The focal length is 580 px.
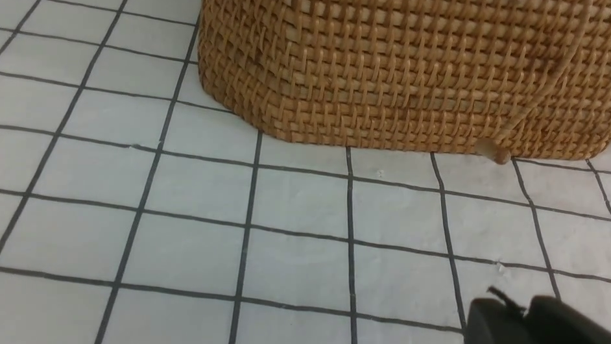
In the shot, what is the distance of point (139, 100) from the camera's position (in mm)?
309

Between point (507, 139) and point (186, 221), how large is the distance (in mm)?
179

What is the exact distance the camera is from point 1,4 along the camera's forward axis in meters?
0.349

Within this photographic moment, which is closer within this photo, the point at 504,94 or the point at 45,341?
the point at 45,341

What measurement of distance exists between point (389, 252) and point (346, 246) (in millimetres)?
20

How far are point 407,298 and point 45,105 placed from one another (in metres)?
0.199

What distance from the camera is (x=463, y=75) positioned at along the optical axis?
0.948 ft

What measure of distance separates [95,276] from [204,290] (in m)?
0.043

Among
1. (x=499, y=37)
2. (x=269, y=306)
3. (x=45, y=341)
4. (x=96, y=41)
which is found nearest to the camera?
(x=45, y=341)

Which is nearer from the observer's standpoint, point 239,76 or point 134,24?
point 239,76

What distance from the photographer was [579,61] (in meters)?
0.291

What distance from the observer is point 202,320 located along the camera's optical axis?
8.76 inches

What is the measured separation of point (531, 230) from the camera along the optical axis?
11.60 inches

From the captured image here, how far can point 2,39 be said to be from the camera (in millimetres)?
324

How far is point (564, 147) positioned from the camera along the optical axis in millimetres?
333

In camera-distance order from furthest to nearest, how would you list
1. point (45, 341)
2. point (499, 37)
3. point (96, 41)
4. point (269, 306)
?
point (96, 41) → point (499, 37) → point (269, 306) → point (45, 341)

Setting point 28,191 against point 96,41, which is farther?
point 96,41

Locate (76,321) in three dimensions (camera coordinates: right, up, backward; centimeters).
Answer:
(-8.4, -5.5, -21.3)

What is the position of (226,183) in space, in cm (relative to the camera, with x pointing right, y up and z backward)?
(-3.8, -0.5, -27.8)

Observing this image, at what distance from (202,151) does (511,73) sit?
0.512 feet

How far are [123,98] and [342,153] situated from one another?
119 millimetres

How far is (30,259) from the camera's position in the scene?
0.228 metres

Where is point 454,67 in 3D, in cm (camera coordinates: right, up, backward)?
(7.1, 5.0, -28.6)
